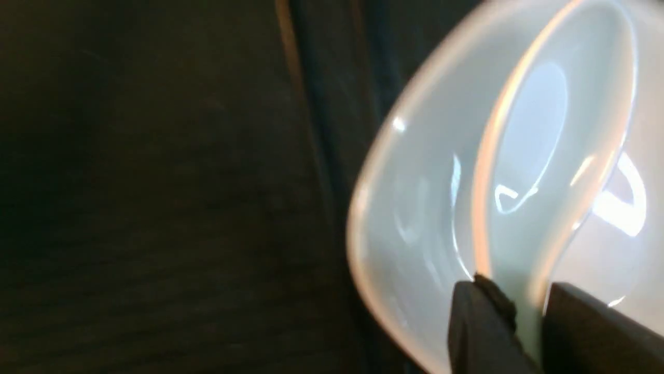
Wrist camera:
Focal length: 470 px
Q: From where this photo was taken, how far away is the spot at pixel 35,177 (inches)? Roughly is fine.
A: Approximately 8 inches
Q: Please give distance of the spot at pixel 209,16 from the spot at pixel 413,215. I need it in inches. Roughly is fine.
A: Approximately 5 inches
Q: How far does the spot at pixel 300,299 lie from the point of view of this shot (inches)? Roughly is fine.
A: Approximately 8 inches
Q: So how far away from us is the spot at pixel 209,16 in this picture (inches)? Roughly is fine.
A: Approximately 8 inches
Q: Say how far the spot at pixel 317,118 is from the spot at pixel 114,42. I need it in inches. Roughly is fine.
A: Approximately 4 inches
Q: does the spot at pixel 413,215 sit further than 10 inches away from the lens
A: No
